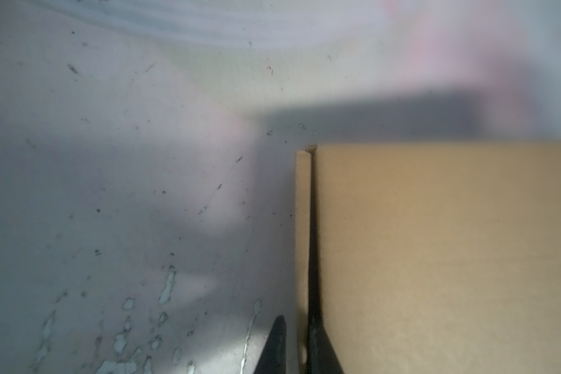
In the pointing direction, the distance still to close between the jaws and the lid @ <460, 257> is 0.02 metres.
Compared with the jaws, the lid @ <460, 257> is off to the right.
